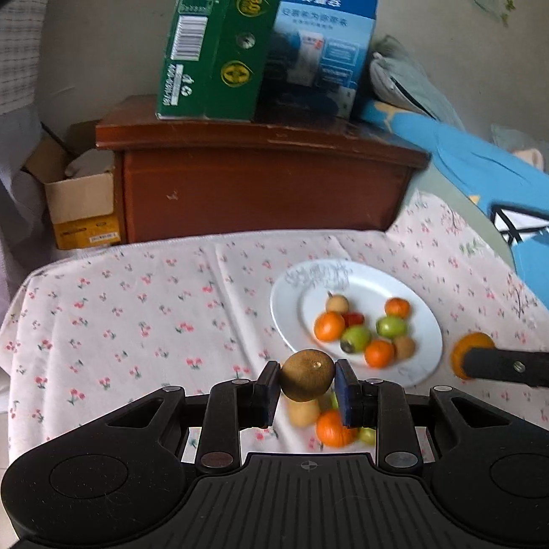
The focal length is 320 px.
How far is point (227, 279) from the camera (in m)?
0.365
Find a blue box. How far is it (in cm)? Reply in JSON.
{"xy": [320, 41], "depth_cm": 46.1}
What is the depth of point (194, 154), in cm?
33.0
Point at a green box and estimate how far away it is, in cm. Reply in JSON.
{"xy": [219, 41], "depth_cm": 24.4}
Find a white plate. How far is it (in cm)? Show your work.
Pixel: (301, 290)
Opposite edges: (273, 285), (441, 354)
Size in pixels = √((441 − 273)² + (354 − 285)²) = 182 px
True size ≈ 20.6 cm
Depth = focal length × true size ÷ size in pixels = 320 × 20.6 ÷ 182 = 36.2 cm
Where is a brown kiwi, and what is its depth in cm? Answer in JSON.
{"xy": [308, 372], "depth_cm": 14.0}
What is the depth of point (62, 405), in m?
0.190
